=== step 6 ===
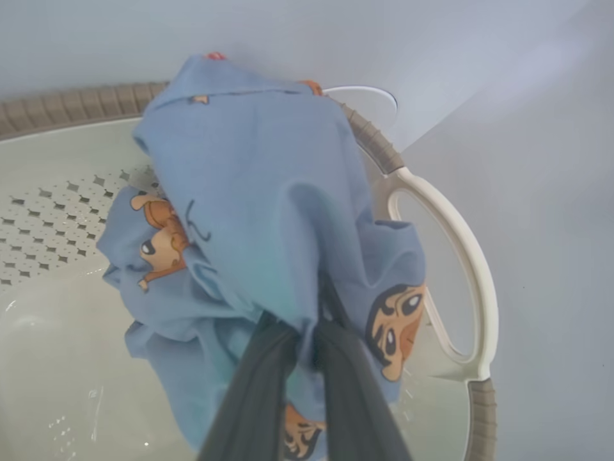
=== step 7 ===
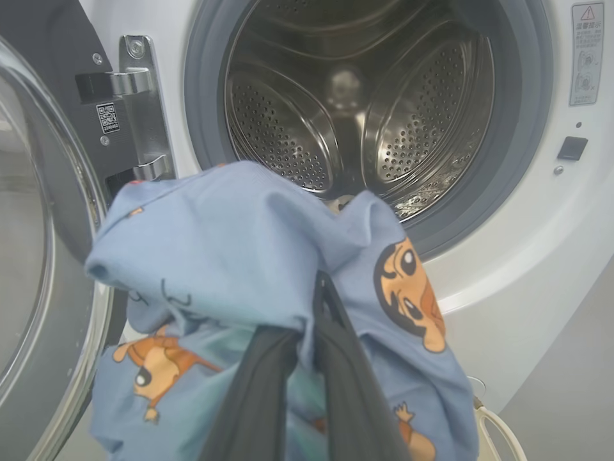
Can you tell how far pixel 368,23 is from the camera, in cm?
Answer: The image puts pixel 368,23 at a depth of 48.6 cm.
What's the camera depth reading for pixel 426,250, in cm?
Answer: The distance between the lens and pixel 426,250 is 34.7 cm.
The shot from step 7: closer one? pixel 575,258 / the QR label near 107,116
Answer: Between pixel 575,258 and the QR label near 107,116, the one closer to the camera is the QR label near 107,116.
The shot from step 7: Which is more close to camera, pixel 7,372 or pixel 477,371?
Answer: Between pixel 7,372 and pixel 477,371, the lens is nearest to pixel 7,372.
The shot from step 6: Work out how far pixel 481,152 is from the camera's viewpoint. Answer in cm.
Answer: From where the picture was taken, pixel 481,152 is about 38.5 cm away.
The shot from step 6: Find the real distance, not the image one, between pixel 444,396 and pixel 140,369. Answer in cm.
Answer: Pixel 444,396 and pixel 140,369 are 20.5 cm apart.
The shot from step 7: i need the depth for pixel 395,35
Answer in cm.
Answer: The depth at pixel 395,35 is 49.4 cm.
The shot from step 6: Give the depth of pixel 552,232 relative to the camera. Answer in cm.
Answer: Along the camera's viewing axis, pixel 552,232 is 37.7 cm out.
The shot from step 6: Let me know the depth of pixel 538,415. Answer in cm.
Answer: Along the camera's viewing axis, pixel 538,415 is 29.7 cm out.
